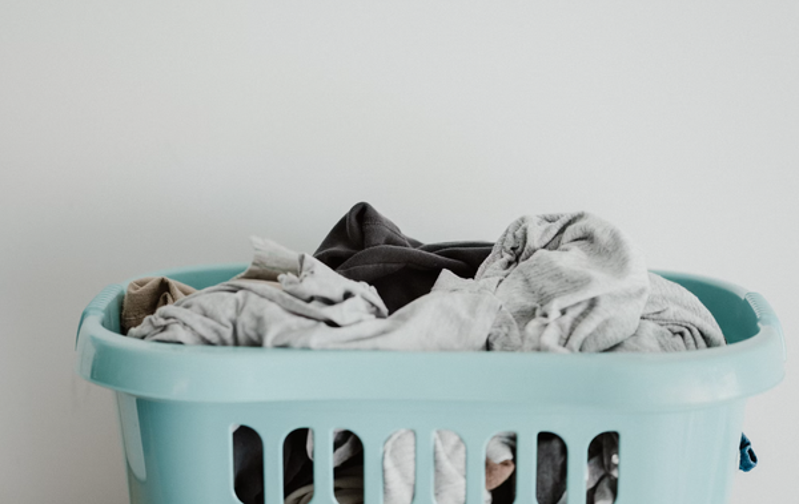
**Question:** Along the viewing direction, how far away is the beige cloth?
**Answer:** 100.2 centimetres.

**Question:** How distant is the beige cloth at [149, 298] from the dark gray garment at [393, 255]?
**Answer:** 21.1 centimetres.

